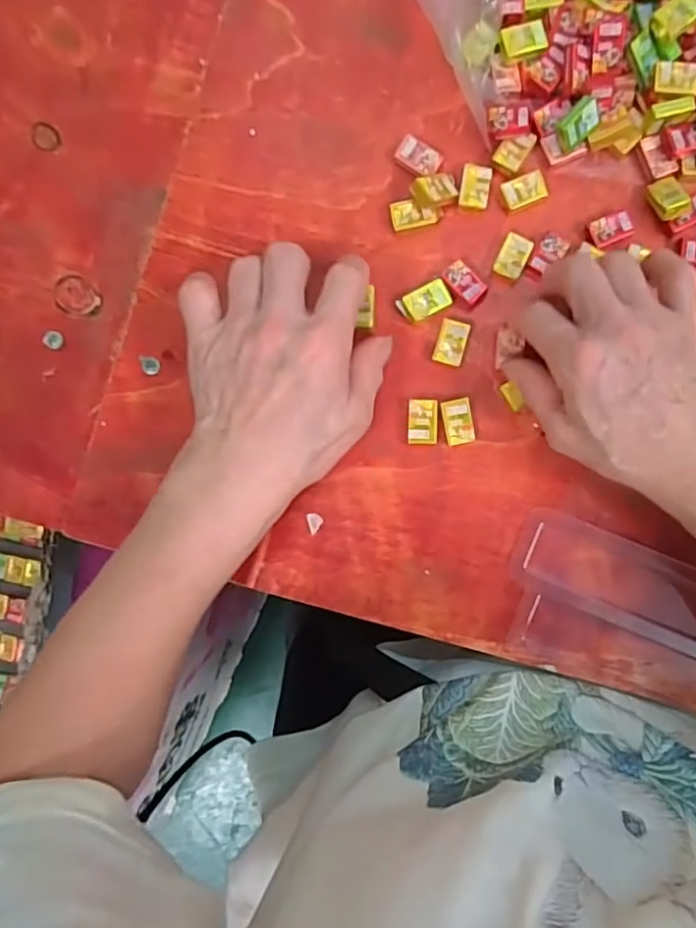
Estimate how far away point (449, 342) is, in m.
0.342
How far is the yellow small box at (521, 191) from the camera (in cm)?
35.3
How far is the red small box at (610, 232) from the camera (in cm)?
35.3
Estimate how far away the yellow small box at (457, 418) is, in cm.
34.5
